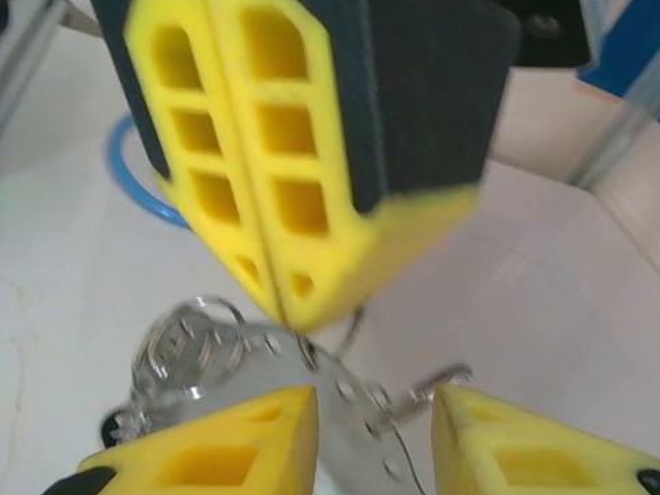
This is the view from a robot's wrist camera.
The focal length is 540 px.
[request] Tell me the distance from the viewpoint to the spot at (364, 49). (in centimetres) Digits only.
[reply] 6.0
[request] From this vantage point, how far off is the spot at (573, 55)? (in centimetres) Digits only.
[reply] 13.1
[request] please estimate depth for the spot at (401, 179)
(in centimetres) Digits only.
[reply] 7.2
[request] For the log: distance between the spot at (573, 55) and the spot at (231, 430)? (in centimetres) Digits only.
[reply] 11.9
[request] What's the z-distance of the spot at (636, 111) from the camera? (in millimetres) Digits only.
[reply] 726
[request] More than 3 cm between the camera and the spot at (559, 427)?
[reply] yep
